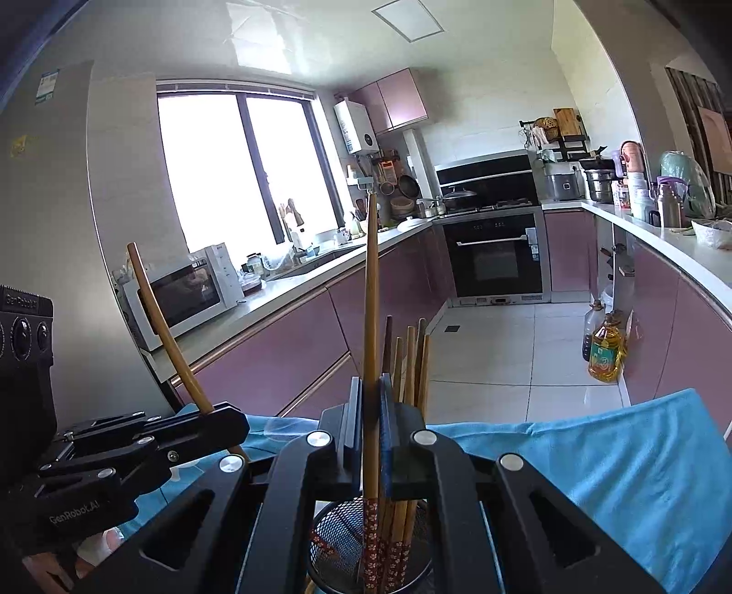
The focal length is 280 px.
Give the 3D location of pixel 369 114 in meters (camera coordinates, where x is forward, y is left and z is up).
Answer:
(2.199, -0.018, 1.945)

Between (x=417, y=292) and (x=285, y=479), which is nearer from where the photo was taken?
(x=285, y=479)

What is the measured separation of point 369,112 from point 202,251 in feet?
7.49

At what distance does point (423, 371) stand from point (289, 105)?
252.8 centimetres

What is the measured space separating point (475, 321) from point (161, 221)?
2150 millimetres

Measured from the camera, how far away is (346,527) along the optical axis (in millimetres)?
163

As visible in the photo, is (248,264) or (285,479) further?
(248,264)

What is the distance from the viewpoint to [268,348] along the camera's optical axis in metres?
0.90

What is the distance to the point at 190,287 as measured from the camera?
2.688 ft

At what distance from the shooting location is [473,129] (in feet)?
6.71

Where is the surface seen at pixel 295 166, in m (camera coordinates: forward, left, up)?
(1.910, 0.561, 1.168)

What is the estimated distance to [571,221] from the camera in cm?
154.7

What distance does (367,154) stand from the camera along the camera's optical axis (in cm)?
232.1

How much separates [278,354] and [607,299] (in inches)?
68.05

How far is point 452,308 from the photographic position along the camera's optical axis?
2.39m

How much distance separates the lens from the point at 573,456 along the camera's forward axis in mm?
207

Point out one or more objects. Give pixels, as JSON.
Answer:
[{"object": "mesh holder", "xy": [338, 538]}]

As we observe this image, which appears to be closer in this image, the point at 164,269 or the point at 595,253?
the point at 164,269
